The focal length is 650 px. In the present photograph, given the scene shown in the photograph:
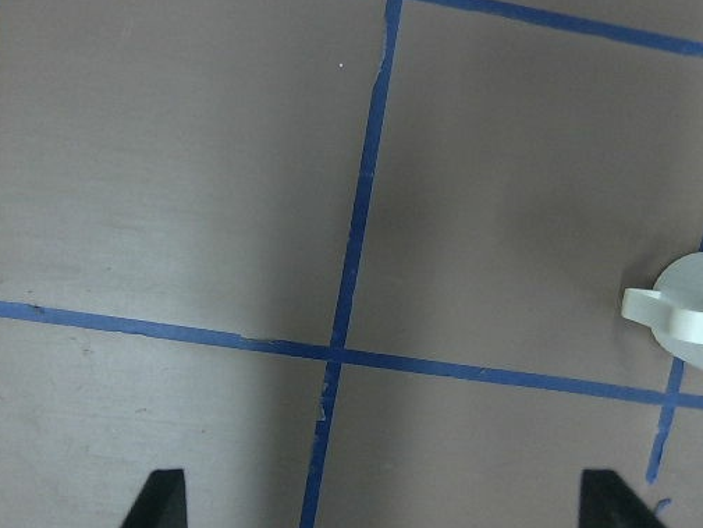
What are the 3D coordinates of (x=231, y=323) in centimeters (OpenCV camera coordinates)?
(-7.7, 3.8, 41.2)

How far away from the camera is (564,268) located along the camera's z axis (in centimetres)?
43.5

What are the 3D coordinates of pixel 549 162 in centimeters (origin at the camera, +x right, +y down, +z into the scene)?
(12.8, -6.6, 42.2)

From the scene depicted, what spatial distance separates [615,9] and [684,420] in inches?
11.18

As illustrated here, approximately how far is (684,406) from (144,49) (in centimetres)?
43.2

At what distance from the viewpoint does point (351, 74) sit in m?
0.40

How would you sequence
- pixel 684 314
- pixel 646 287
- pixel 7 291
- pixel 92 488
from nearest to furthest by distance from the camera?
1. pixel 684 314
2. pixel 7 291
3. pixel 92 488
4. pixel 646 287

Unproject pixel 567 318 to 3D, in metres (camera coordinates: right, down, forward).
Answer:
(0.145, 0.036, 0.441)

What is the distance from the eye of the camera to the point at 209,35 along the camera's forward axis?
0.38m

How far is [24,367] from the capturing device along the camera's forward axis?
39.9 cm

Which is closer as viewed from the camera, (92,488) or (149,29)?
(149,29)

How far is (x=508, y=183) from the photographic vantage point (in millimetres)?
421

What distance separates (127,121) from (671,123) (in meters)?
0.35

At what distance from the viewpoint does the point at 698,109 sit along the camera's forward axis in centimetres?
43.0

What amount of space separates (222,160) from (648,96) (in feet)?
0.91

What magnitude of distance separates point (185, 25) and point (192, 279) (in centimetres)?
15.4

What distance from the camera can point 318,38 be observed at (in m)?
0.39

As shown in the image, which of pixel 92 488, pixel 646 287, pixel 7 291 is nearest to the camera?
pixel 7 291

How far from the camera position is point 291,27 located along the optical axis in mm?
389

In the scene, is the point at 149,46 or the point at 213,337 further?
the point at 213,337

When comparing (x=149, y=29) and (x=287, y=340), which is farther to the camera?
(x=287, y=340)

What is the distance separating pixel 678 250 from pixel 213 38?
334 mm

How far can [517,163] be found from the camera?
42.0 cm
